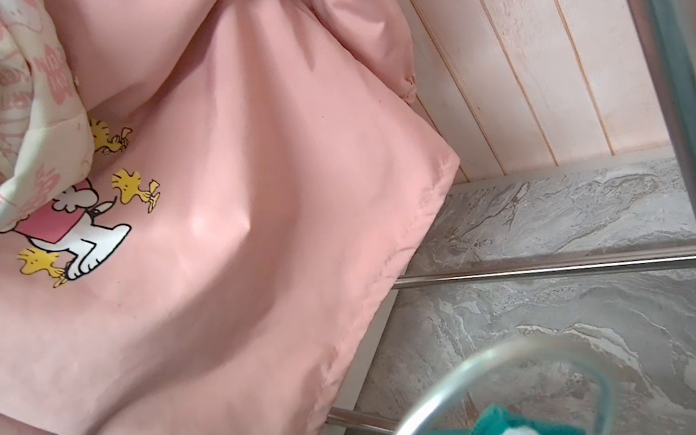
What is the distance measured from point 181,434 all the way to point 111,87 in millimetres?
243

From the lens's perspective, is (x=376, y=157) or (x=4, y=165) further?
(x=376, y=157)

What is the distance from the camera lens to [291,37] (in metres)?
0.32

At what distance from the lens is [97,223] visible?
335 millimetres

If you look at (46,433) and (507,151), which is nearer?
(46,433)

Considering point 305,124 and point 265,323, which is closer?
point 305,124

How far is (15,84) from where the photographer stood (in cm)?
25.2

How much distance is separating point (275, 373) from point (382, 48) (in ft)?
0.90

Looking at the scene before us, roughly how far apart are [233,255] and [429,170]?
170 mm

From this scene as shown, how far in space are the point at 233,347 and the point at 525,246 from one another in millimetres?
305

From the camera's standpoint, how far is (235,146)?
31.9 cm

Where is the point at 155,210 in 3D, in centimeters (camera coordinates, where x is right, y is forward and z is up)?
(-14.1, 33.5, 0.4)

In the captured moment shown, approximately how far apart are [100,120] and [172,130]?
0.180ft

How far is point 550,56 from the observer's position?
0.41 meters

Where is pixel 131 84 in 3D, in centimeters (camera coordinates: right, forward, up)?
(-14.8, 31.7, 8.6)

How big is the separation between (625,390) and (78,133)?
1.378ft

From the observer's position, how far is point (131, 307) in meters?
0.31

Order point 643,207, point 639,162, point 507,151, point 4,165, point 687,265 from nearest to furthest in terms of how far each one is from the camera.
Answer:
point 4,165 < point 687,265 < point 643,207 < point 639,162 < point 507,151

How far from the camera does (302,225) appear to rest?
0.36m

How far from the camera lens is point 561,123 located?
0.45 metres

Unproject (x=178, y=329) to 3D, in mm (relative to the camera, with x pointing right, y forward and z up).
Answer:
(-119, 316, -76)

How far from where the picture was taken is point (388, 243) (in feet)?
1.23

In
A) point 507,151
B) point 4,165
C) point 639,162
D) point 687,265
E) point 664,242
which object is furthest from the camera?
point 507,151
